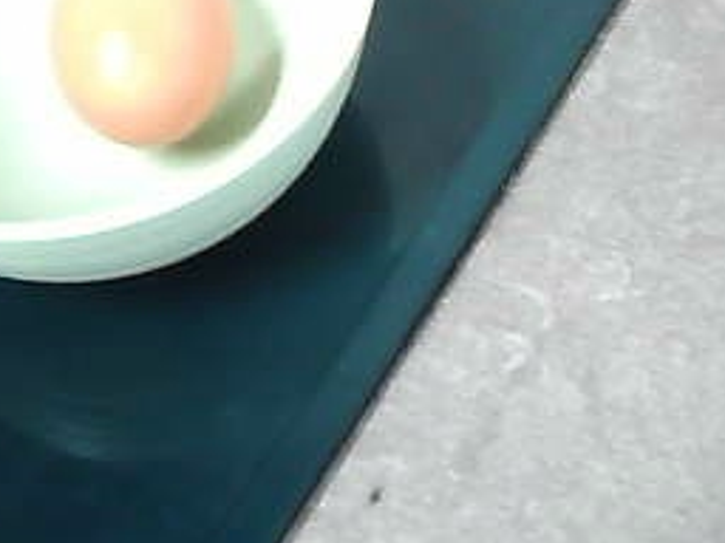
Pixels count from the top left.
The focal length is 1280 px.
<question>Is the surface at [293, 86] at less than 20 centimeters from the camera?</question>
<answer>no</answer>
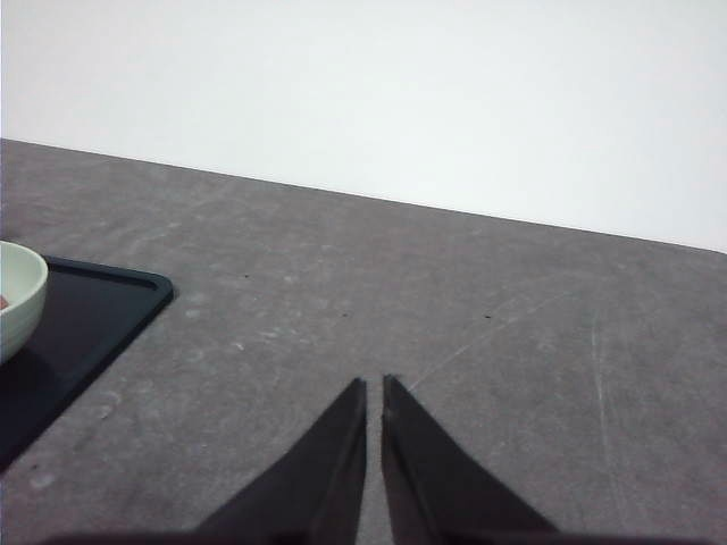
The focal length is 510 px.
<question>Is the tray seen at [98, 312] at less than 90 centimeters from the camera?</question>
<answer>yes</answer>
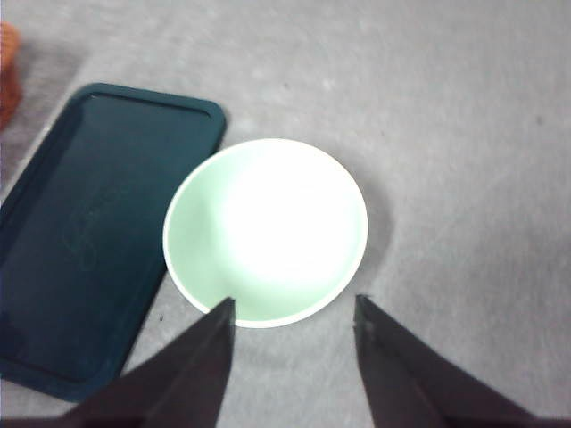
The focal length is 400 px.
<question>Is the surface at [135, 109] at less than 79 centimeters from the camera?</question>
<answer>yes</answer>
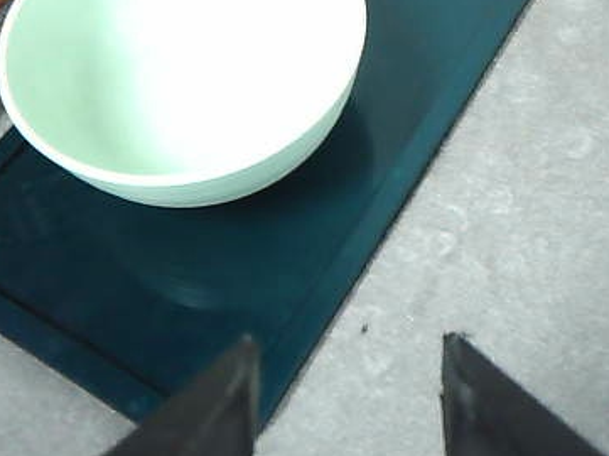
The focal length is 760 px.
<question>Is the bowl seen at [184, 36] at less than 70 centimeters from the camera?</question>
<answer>yes</answer>
